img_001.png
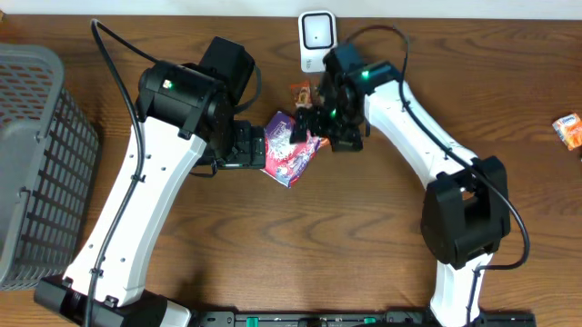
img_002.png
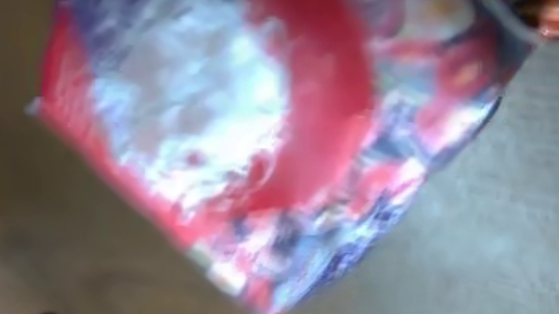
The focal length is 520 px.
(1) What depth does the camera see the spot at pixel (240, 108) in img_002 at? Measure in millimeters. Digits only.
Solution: 131
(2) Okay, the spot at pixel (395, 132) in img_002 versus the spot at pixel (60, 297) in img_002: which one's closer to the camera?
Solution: spot at pixel (395, 132) in img_002
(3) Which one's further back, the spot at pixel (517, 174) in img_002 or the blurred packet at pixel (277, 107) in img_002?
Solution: spot at pixel (517, 174) in img_002
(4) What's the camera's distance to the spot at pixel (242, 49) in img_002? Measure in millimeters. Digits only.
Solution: 122
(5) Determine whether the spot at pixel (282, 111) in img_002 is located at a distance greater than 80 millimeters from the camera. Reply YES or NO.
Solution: YES
